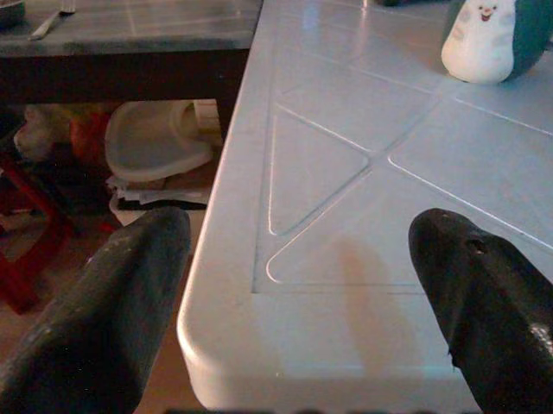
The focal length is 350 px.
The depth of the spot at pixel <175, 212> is 9.6 cm.
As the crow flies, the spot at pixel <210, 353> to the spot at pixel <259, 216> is 7.6 cm.
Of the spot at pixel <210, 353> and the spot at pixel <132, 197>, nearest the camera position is the spot at pixel <210, 353>.
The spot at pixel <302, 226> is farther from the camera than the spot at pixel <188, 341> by 4.7 cm.
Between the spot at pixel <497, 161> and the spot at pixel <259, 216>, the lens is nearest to the spot at pixel <259, 216>.
